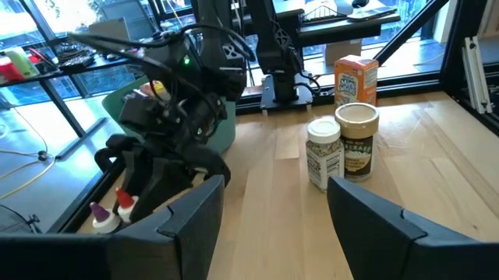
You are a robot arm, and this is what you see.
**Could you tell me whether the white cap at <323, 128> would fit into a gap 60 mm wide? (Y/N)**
Y

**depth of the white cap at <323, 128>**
I'd estimate 0.347 m.

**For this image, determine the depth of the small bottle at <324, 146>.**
Somewhere near 0.346 m.

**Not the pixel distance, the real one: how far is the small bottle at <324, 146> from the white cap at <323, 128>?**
My estimate is 0.025 m.

